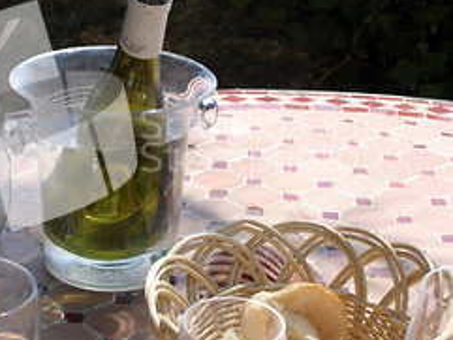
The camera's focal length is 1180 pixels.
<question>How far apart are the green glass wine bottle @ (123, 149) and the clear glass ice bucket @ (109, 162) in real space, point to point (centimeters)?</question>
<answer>1.7 cm</answer>
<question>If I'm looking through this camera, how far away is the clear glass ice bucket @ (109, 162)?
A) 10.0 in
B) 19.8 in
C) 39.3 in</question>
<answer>C) 39.3 in</answer>
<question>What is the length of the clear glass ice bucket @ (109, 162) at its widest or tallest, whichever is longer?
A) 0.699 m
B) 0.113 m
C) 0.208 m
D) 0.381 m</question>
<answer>C) 0.208 m</answer>
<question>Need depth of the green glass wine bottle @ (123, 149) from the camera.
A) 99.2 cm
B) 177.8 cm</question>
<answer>A) 99.2 cm</answer>
